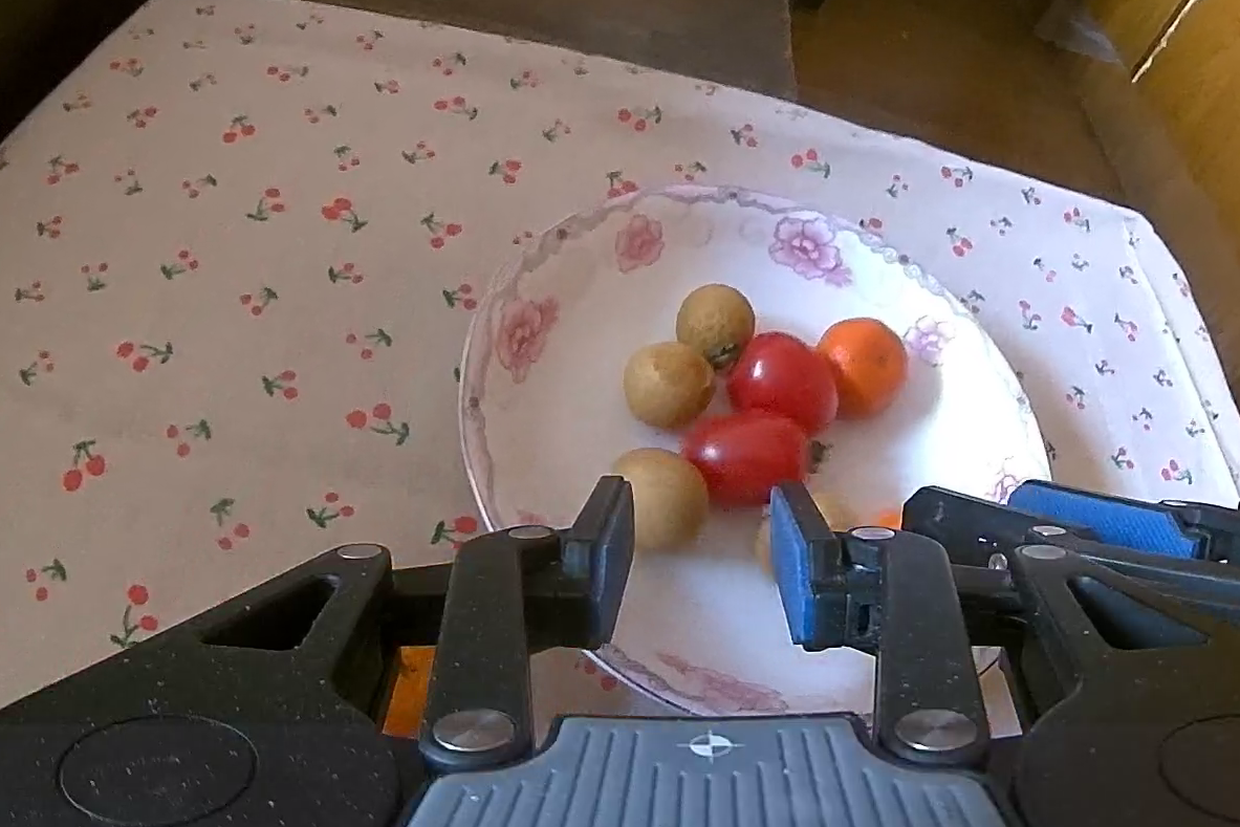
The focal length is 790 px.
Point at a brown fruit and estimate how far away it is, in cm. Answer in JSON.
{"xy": [668, 377], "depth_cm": 22.7}
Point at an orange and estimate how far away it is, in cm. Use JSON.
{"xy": [866, 358], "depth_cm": 25.1}
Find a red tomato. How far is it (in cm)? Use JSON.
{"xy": [778, 372], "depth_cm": 23.3}
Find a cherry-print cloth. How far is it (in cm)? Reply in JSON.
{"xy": [167, 358], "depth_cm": 19.8}
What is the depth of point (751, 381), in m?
0.233
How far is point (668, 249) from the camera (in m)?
0.269
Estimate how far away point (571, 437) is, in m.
0.223
